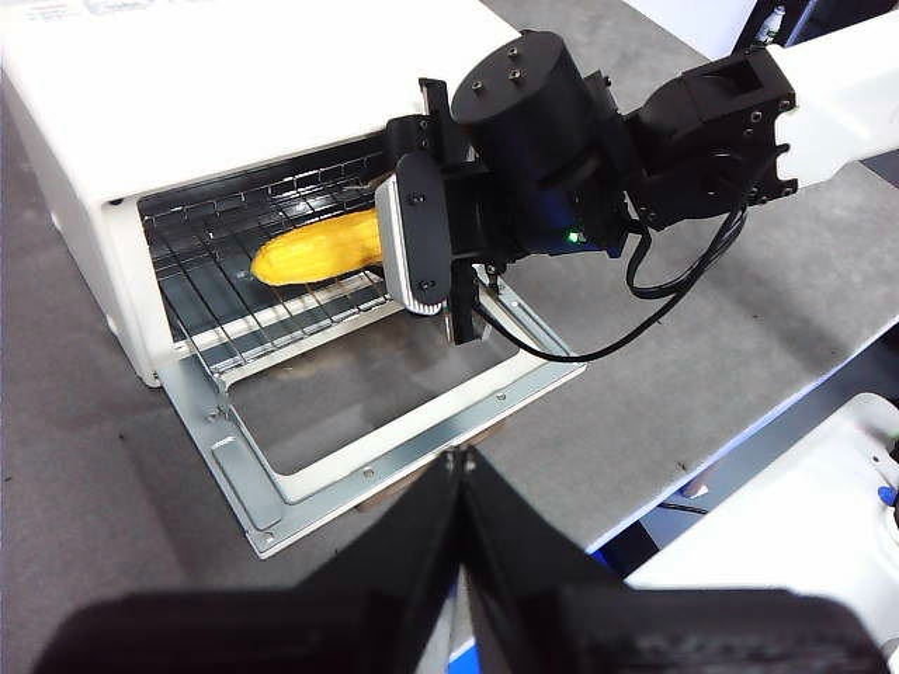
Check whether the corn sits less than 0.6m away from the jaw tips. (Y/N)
Y
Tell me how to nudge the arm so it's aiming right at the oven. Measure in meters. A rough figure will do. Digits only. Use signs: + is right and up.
-0.15, 0.08
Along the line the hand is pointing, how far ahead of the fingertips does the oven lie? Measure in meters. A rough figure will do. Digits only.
0.32
